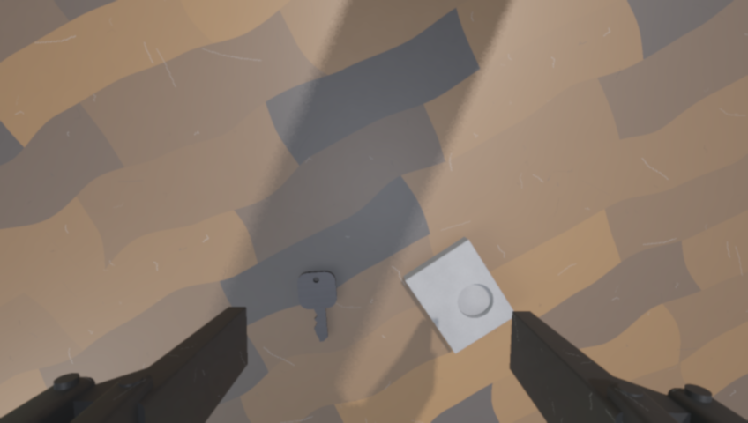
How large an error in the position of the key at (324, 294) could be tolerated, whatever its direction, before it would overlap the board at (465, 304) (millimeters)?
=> 44
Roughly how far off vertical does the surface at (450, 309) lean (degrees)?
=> 90
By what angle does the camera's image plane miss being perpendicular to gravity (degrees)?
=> 10
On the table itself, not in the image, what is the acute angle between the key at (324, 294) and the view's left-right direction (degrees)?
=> 87
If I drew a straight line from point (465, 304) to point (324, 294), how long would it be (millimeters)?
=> 92
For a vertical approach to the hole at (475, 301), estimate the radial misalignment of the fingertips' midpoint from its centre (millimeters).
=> 70
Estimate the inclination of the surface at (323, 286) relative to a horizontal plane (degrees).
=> 1
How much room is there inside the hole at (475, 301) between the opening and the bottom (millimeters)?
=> 5
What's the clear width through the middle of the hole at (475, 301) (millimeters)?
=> 23
